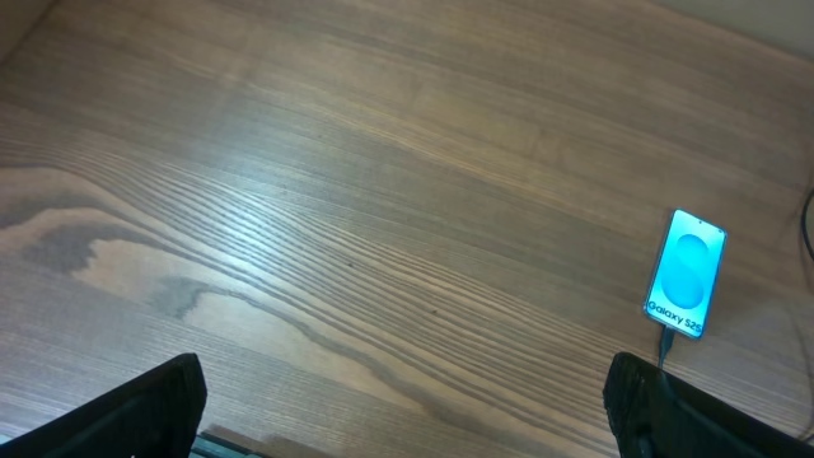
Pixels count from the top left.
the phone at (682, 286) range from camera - 476 millimetres
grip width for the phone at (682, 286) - 73 millimetres
